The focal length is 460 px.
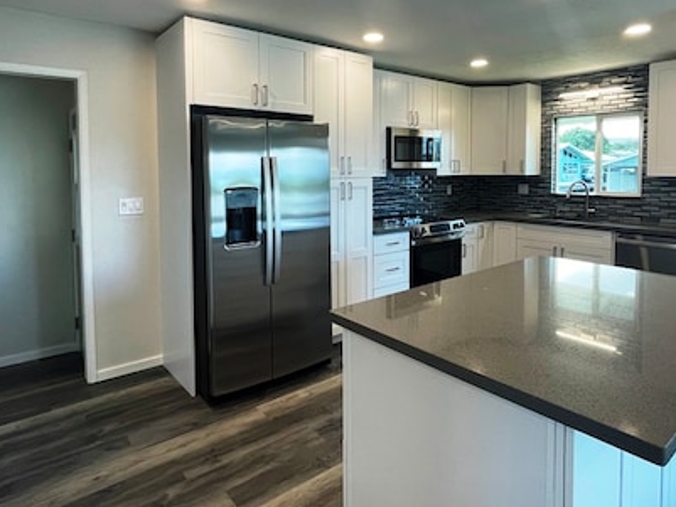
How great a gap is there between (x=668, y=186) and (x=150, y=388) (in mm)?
4657

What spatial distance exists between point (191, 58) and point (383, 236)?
212 cm

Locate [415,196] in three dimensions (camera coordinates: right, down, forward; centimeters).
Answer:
(86, -66, 507)

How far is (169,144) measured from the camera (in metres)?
3.05

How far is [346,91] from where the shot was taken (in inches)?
139

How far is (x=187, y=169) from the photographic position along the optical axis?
2.84 meters

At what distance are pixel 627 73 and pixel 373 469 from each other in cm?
441

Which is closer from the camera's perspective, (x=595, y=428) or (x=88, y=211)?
(x=595, y=428)

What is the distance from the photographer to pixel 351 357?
5.90ft

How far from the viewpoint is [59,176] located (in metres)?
3.69

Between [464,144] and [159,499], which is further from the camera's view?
[464,144]

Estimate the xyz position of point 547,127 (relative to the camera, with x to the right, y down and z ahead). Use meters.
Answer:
(2.32, -1.42, 4.94)

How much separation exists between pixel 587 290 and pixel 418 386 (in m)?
1.02

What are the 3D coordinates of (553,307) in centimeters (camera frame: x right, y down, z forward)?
(83, 19, 180)

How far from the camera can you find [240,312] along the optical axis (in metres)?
3.00

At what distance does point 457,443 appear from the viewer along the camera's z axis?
140 centimetres

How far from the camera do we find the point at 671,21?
283 cm

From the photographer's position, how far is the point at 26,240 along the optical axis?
363cm

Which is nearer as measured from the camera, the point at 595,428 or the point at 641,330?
the point at 595,428

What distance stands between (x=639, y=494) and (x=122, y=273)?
3.10 m

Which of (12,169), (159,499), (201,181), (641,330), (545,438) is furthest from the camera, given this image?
(12,169)

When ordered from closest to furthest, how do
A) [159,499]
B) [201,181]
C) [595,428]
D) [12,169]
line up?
1. [595,428]
2. [159,499]
3. [201,181]
4. [12,169]

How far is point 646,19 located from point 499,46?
0.99 m
